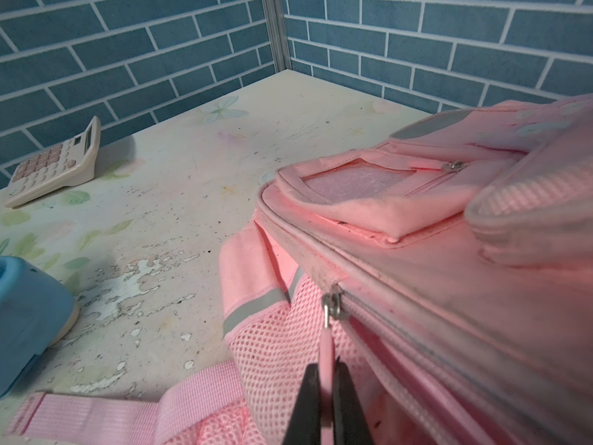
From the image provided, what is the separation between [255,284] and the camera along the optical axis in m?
0.16

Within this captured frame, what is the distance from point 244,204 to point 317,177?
12.6 centimetres

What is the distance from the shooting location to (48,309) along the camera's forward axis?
0.23 meters

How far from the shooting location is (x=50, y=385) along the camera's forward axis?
0.717 feet

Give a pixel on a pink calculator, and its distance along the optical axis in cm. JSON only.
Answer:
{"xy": [58, 170], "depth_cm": 41.0}

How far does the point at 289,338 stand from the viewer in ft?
0.41

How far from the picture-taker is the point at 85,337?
9.53 inches

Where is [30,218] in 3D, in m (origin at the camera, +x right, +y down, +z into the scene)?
(-0.354, -0.004, 0.380)

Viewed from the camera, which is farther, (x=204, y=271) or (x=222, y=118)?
(x=222, y=118)

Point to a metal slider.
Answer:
(333, 306)

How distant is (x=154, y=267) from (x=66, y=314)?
74 millimetres

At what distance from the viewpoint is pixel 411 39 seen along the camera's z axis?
1.354 feet

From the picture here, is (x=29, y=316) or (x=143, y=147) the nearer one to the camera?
(x=29, y=316)

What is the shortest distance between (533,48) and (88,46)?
2.241 ft

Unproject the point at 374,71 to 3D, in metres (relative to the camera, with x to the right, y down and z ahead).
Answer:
(0.160, -0.283, 0.500)

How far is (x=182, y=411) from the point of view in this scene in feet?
0.56

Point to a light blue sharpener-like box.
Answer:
[8,327]

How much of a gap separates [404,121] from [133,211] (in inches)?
16.58

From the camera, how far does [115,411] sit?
0.19m

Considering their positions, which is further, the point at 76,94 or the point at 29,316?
the point at 76,94
